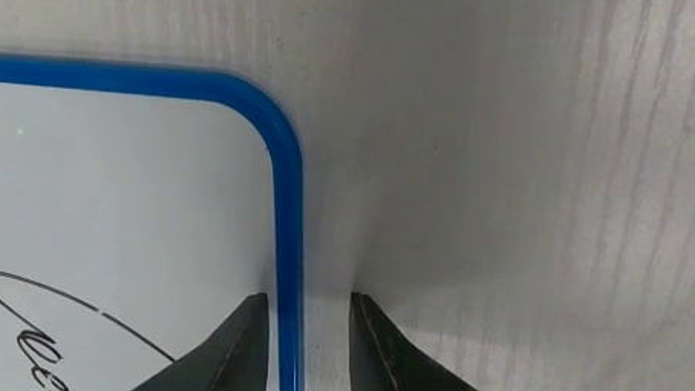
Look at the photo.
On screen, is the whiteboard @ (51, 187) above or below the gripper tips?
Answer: Above.
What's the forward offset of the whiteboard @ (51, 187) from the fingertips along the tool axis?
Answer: ~0.033 meters.
